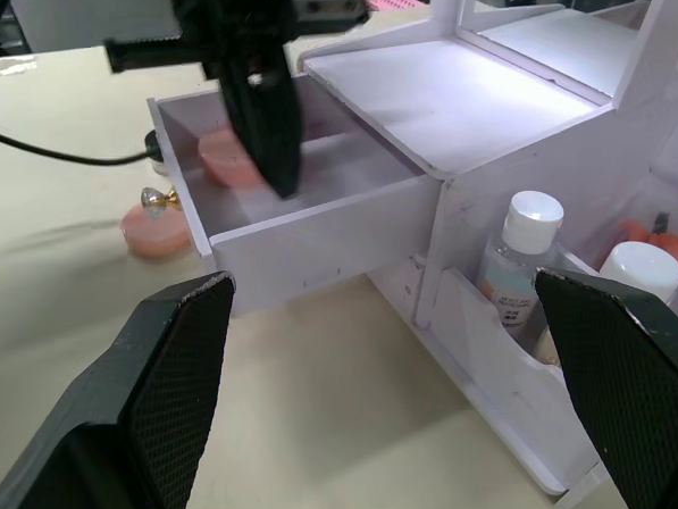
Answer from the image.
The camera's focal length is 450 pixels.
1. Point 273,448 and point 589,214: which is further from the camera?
point 589,214
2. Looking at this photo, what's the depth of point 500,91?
around 0.268 meters
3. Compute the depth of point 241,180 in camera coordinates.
around 0.250 meters
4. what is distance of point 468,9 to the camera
around 0.334 meters
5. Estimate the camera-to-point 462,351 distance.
around 0.245 meters
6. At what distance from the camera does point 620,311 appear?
around 0.072 meters
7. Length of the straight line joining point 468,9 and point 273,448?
around 0.333 meters
